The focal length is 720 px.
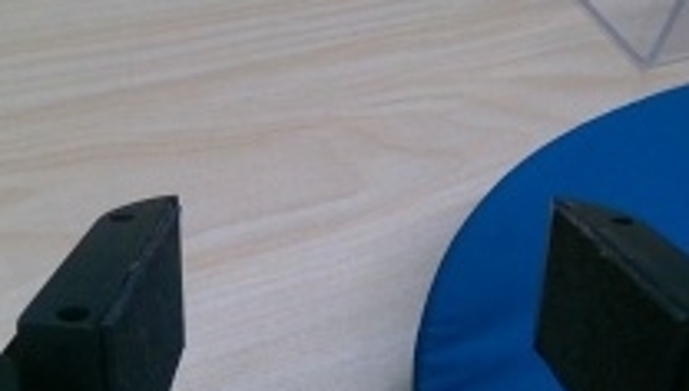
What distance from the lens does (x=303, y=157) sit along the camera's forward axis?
204 millimetres

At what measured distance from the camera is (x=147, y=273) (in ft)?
0.275

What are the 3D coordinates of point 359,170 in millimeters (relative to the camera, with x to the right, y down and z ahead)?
(4, -7, 202)

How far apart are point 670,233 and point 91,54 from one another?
0.173 metres

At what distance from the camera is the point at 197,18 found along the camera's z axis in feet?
0.791

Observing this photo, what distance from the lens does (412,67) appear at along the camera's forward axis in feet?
0.762

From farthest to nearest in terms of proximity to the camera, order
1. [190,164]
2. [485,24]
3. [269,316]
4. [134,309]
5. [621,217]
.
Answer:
[485,24]
[190,164]
[269,316]
[621,217]
[134,309]

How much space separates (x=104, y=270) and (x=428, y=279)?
11.1cm

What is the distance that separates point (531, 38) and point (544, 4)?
0.020 m

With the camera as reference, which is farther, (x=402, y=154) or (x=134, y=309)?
(x=402, y=154)

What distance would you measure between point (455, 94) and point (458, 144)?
0.021 m

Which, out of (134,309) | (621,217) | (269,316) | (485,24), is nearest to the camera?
(134,309)

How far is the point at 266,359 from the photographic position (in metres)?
0.162

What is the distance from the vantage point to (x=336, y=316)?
0.561 ft

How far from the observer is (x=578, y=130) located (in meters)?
0.158

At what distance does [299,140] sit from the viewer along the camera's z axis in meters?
0.208

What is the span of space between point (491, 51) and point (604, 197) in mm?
96

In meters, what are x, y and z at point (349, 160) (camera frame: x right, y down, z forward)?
(0.001, -0.009, 0.204)

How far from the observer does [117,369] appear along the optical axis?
0.238 ft

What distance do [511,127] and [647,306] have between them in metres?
0.141

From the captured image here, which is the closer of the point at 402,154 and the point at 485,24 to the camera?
the point at 402,154

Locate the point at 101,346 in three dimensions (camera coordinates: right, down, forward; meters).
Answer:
(-0.024, 0.015, 0.070)

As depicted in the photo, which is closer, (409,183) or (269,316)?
(269,316)
